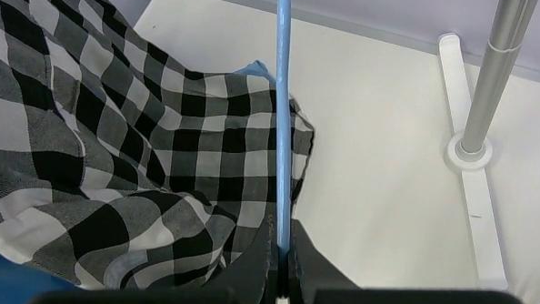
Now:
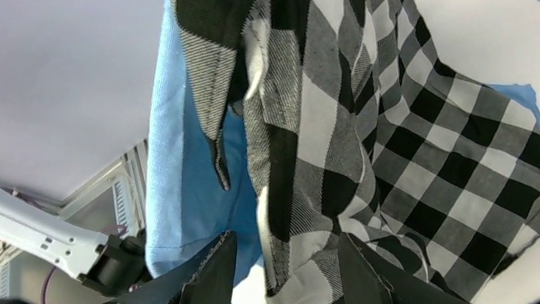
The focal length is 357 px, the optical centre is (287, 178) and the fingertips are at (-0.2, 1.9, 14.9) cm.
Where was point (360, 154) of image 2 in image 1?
[73, 136]
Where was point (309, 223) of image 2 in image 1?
[18, 184]
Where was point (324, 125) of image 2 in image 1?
[14, 121]
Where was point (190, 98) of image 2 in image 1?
out of view
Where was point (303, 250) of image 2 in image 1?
[16, 203]
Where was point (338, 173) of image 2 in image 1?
[47, 151]
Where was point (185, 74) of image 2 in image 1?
out of view
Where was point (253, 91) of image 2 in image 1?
out of view
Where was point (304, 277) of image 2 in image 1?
[21, 218]
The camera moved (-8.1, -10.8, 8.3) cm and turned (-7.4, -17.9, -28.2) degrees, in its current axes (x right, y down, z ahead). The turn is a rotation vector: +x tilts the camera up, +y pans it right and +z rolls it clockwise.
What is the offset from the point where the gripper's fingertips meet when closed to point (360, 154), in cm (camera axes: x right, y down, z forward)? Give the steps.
Match in image 1: (73, 136)
Lens distortion: small
Without the rotation = (73, 136) rotated by (7.4, 17.9, 28.2) degrees = (246, 33)
Shift in y = 33 − 154 = -121 px
Pixels from centre = 33 − 178 = -145 px
Depth = (focal length × move down − pixels from centre × move ahead) / shift = (357 × (-10.8) − (-145) × 8.3) / (-121) = (-3855.6 − (-1203.5)) / (-121) = -2652.1 / (-121) = 21.9 cm
Right of the camera = (x − centre x) × depth / focal length = (360 − 287) × 21.9 / 357 = 4.5 cm
Down from the camera = (y − centre y) × depth / focal length = (154 − 178) × 21.9 / 357 = -1.5 cm
Offset = (right, down, depth) − fingertips = (4.5, -1.5, 21.9) − (-0.2, 1.9, 14.9) = (4.7, -3.4, 7.0) cm
Would the fingertips close on that exact spot? no
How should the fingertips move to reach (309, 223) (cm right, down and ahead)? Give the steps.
Match in image 1: (18, 184)
Lens distortion: small
Without the rotation = (18, 184) rotated by (7.4, 17.9, 28.2) degrees = (190, 55)
Shift in y = 55 − 223 = -168 px
Pixels from centre = 55 − 178 = -123 px
Depth = (focal length × move down − pixels from centre × move ahead) / shift = (357 × (-10.8) − (-123) × 8.3) / (-168) = (-3855.6 − (-1020.9)) / (-168) = -2834.7 / (-168) = 16.9 cm
Right of the camera = (x − centre x) × depth / focal length = (309 − 287) × 16.9 / 357 = 1.0 cm
Down from the camera = (y − centre y) × depth / focal length = (223 − 178) × 16.9 / 357 = 2.1 cm
Offset = (right, down, depth) − fingertips = (1.0, 2.1, 16.9) − (-0.2, 1.9, 14.9) = (1.2, 0.2, 2.0) cm
Would the fingertips close on that exact spot? maybe
